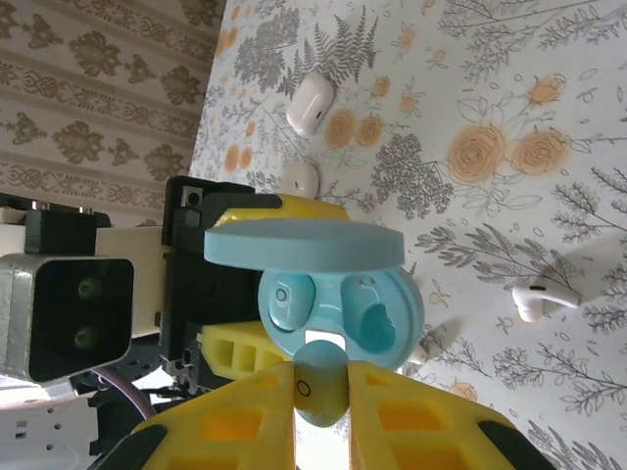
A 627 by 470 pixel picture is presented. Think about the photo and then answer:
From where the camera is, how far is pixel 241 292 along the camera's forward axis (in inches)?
7.60

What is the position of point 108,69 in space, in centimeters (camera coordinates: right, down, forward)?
(-33.6, -26.8, 61.2)

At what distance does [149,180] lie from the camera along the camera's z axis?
0.69 meters

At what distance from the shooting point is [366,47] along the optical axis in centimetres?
35.6

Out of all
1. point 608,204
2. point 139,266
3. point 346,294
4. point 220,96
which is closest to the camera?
point 346,294

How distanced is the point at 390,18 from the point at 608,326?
29.2cm

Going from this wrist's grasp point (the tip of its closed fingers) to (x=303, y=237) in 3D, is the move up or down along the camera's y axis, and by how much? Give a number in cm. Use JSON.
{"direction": "up", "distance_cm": 3.5}

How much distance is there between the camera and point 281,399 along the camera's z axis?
2.81 inches

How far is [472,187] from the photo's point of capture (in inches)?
10.27

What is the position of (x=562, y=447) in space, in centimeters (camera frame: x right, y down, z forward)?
(13.3, 11.5, 20.4)

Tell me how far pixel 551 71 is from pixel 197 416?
0.876ft

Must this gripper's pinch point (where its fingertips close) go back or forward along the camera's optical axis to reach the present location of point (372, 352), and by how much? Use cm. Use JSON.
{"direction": "forward", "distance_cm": 2.6}

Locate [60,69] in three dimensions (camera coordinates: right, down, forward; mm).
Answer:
(-390, -252, 575)

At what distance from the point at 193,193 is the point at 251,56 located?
1.355 ft

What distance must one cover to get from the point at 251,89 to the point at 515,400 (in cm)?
46.5

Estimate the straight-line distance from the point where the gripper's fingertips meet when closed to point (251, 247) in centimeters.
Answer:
3.7

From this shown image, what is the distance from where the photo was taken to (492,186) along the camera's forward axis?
0.823 ft

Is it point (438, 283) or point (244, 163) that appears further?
point (244, 163)

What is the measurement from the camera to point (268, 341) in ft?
0.48

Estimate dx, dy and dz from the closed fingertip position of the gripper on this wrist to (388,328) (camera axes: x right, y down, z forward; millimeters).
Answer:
(21, -6, 26)

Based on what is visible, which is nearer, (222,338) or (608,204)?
(222,338)

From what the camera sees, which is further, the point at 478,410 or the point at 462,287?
the point at 462,287

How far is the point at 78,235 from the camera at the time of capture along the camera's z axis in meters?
0.14

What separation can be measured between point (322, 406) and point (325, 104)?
338 mm

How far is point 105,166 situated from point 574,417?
0.70m

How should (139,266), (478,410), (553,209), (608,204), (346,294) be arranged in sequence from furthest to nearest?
(553,209) > (608,204) > (139,266) > (346,294) > (478,410)

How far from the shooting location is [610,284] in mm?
197
